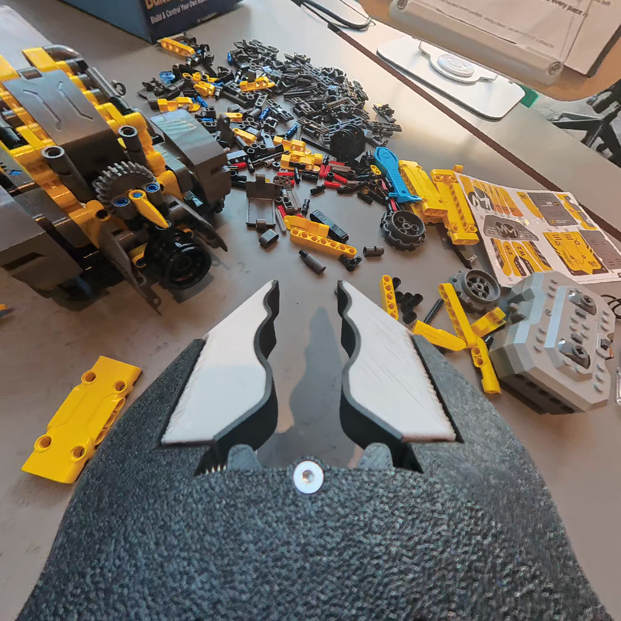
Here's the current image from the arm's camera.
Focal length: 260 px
From the lens, the sticker sheet at (544, 228) is about 0.28 m away.
In camera coordinates, the flat yellow panel at (80, 420) has a depth of 0.13 m.
Comparing how far the point at (202, 355) and the point at (335, 112) are from the camera, the farther is the point at (335, 112).
